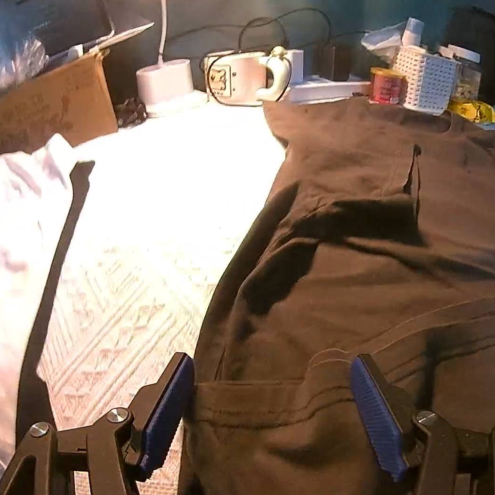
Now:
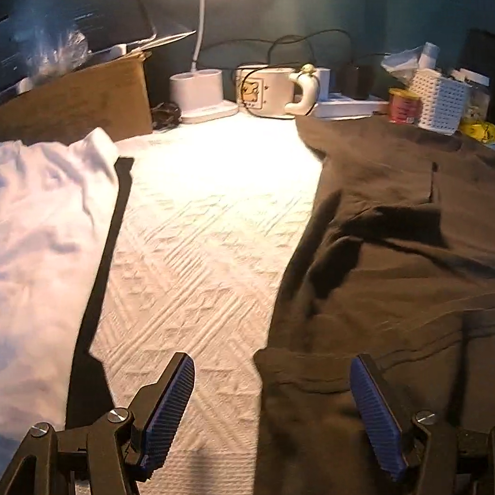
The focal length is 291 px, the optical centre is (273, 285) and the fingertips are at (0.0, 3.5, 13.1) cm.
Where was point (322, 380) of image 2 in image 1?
[251, 414]
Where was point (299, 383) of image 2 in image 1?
[218, 418]
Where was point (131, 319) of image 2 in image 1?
[71, 338]
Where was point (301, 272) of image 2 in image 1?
[238, 284]
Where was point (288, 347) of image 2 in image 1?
[215, 374]
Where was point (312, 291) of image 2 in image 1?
[247, 307]
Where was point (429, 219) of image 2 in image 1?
[402, 213]
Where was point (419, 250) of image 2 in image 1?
[387, 250]
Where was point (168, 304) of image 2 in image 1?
[105, 323]
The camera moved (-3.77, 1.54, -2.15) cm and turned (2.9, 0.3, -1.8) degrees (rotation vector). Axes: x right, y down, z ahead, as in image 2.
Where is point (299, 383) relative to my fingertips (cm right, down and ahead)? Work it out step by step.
Match in image 1: (218, 418)
Lens distortion: noticeable, but triangulation still works here
Corrected for the turn = (218, 418) rotated by (-2.9, -0.3, 1.8) degrees = (211, 435)
Disparity in x = 211 − 299 = -88 px
Pixels from centre = 211 − 273 = -62 px
Depth = (focal length × move right − pixels from centre × move ahead) ÷ disparity = (291 × (-3.77) − (-62) × (-2.15)) ÷ (-88) = (-1097.07 − 133.3) ÷ (-88) = -1230.37 ÷ (-88) = 14.0 cm
Right of the camera ≈ 1.3 cm
Down from the camera ≈ 4.9 cm
Offset = (right, down, depth) − fingertips = (1.3, 4.9, 14.0) − (0.0, 3.5, 13.1) = (1.3, 1.4, 0.9) cm
Would the fingertips close on that exact spot? maybe
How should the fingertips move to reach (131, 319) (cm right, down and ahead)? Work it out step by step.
Match in image 1: (71, 338)
Lens distortion: too large to triangulate
Depth by eye ≈ 16.5 cm
Right of the camera ≈ -8.8 cm
Down from the camera ≈ 2.1 cm
Offset = (right, down, depth) − fingertips = (-8.8, 2.1, 16.5) − (0.0, 3.5, 13.1) = (-8.8, -1.4, 3.4) cm
Would the fingertips close on that exact spot? no
